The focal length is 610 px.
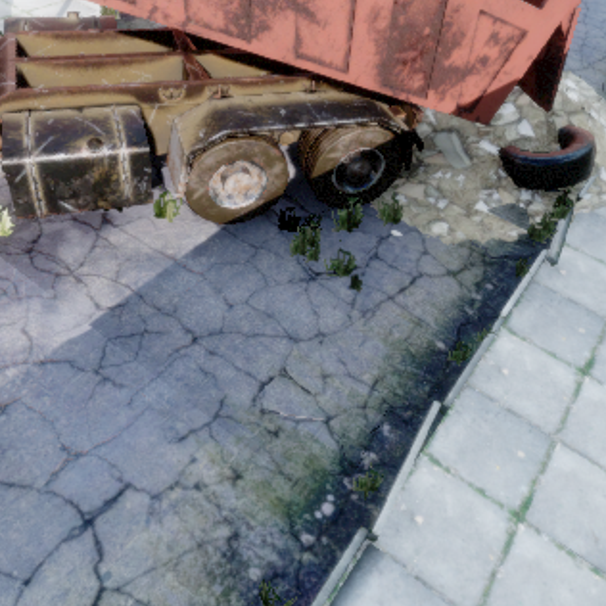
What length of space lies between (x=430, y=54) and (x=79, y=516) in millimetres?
5625

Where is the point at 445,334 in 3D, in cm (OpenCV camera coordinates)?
(162, 32, 696)

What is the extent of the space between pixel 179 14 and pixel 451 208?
4.63m

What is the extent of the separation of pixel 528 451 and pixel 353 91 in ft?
15.0

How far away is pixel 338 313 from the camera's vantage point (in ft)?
22.9

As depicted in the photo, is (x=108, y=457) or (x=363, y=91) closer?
(x=108, y=457)

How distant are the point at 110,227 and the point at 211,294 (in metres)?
1.64

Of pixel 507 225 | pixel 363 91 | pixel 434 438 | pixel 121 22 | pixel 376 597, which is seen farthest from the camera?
pixel 121 22

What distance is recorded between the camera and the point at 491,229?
26.9 feet

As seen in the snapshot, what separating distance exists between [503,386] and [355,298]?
1863mm

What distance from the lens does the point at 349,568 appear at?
524 cm

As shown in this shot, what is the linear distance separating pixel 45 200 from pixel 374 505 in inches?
172

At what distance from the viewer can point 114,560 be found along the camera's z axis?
16.6 ft

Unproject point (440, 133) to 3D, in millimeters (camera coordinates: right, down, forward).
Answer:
(2094, -2606, 9063)

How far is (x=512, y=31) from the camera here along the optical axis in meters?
6.58

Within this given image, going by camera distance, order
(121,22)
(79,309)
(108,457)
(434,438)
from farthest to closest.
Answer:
(121,22)
(79,309)
(434,438)
(108,457)

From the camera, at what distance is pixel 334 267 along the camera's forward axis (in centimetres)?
736

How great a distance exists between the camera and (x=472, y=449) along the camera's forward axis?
19.9ft

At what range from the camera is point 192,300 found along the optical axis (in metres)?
6.87

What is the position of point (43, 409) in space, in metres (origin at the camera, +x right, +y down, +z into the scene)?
(-2.38, 0.94, 5.83)

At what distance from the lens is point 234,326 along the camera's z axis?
670 cm

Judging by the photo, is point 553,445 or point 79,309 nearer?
point 553,445

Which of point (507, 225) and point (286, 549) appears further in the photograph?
point (507, 225)
